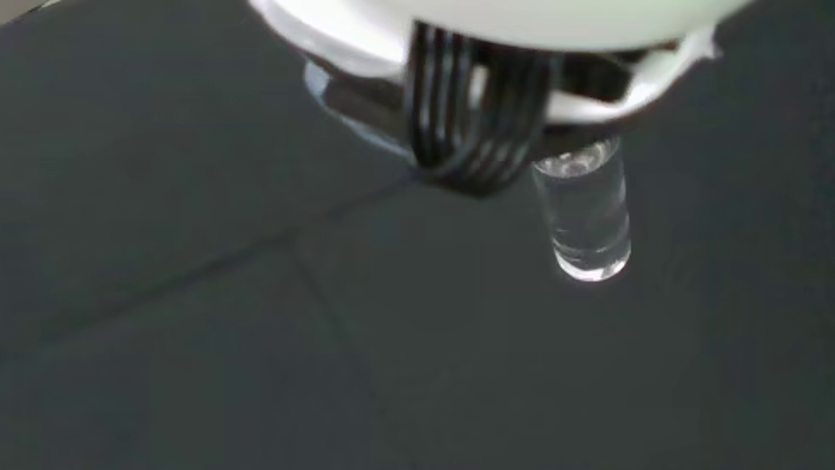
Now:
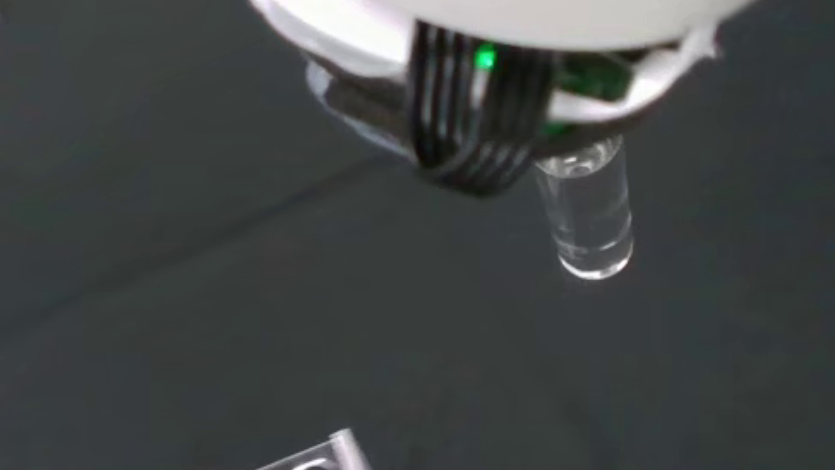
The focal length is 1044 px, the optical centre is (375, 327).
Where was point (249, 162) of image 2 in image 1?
[148, 240]
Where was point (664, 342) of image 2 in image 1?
[527, 437]
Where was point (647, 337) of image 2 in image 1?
[511, 431]
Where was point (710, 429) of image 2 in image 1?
out of view
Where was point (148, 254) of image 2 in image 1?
[38, 328]
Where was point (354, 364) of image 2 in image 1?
[228, 447]
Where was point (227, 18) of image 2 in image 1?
[142, 98]
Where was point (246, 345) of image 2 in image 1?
[124, 423]
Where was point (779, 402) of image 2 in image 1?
out of view
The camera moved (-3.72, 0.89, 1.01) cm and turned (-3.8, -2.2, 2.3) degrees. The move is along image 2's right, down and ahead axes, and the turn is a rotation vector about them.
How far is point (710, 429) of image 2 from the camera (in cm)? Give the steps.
Same point in image 1: out of view, so can't triangulate
Estimated depth ~ 41.7 cm
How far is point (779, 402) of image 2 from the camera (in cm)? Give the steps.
Same point in image 1: out of view, so can't triangulate
Estimated depth ~ 41.7 cm
